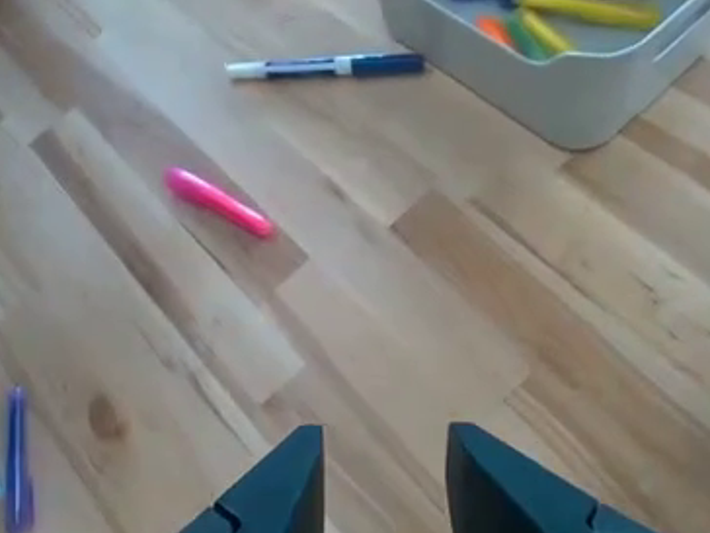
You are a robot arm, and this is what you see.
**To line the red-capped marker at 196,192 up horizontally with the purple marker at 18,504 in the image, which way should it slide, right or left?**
Left.

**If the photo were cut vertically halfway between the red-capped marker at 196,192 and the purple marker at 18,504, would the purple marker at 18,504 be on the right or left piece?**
Left.

